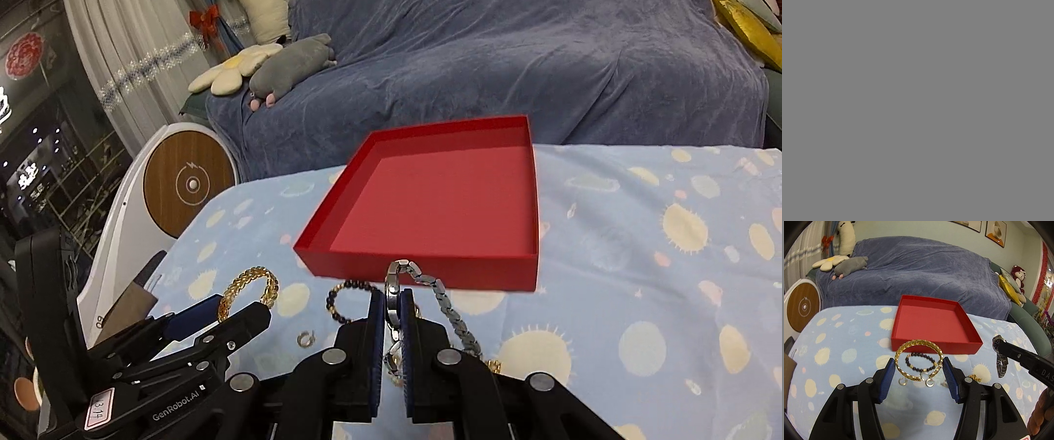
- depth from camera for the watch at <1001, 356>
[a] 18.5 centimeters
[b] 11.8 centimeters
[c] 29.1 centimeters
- b
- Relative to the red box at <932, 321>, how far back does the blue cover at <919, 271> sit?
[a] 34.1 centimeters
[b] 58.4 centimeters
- b
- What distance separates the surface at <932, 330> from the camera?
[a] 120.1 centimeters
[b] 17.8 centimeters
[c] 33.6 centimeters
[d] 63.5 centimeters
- c
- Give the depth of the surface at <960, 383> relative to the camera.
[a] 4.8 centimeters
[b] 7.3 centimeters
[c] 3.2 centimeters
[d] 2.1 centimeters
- b
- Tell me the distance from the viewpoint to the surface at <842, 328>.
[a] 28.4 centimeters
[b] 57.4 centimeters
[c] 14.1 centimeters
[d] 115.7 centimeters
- a
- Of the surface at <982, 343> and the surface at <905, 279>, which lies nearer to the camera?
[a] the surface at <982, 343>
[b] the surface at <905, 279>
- a
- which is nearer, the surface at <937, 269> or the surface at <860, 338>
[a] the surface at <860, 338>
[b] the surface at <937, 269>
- a
